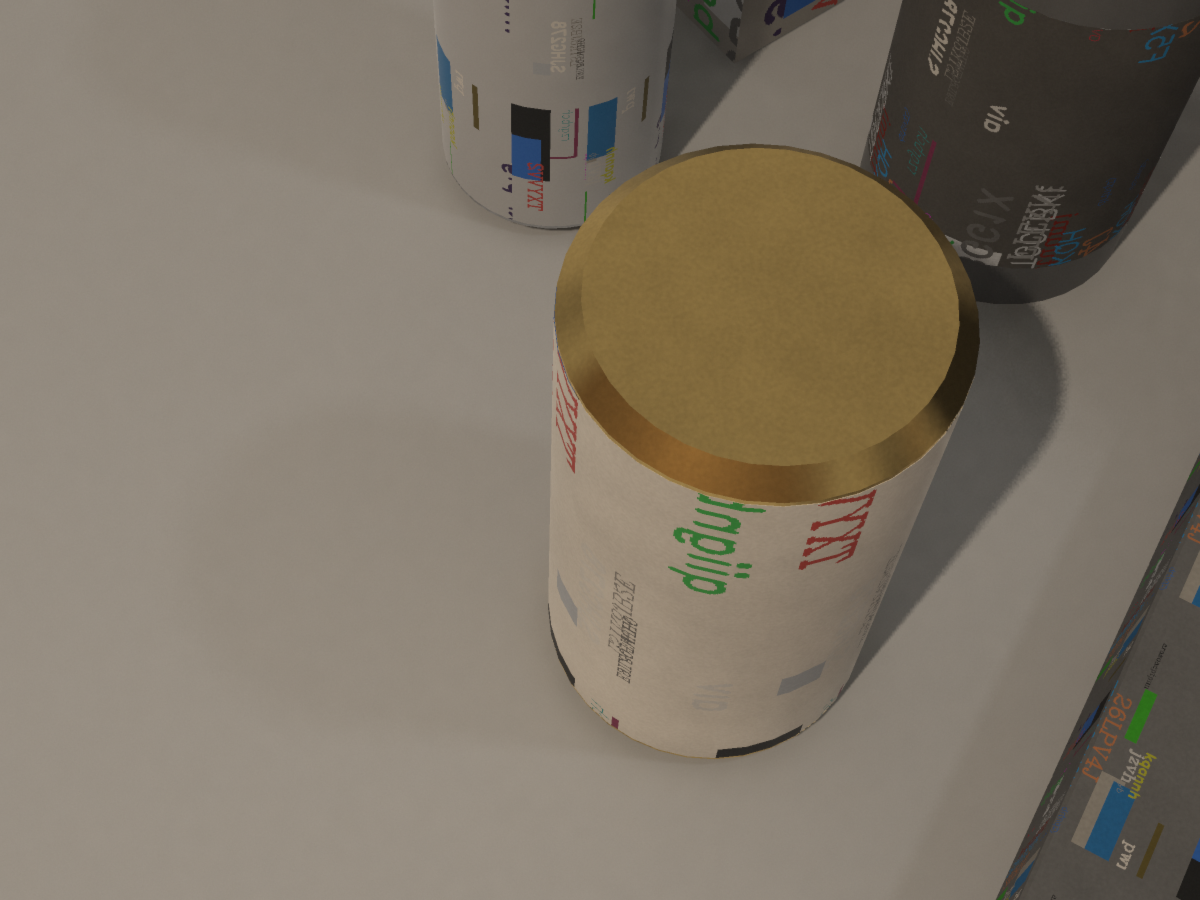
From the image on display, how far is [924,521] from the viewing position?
39.5 cm

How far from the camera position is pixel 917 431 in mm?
266

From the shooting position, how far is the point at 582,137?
39.5cm

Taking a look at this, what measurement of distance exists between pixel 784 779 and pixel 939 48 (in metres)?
0.153

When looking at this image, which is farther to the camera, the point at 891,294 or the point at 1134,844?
the point at 1134,844

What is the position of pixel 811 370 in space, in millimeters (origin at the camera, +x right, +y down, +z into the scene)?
(32, -12, 269)

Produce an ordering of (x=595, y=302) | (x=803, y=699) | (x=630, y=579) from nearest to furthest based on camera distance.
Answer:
(x=595, y=302) → (x=630, y=579) → (x=803, y=699)

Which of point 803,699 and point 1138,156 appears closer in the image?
point 803,699

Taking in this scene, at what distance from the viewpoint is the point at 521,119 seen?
390 millimetres

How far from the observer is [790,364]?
26.9 cm

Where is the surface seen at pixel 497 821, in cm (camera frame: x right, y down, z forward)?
(-2.0, 7.4, 35.9)

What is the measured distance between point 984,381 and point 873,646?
2.85 inches

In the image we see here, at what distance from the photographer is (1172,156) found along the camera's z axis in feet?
1.462

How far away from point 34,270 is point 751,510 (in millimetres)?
223

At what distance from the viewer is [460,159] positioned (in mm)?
418

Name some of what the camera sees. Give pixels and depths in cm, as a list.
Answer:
- can (743,436): 26.3 cm

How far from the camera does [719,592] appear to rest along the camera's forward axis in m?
0.292

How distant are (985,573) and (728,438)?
14.4 centimetres
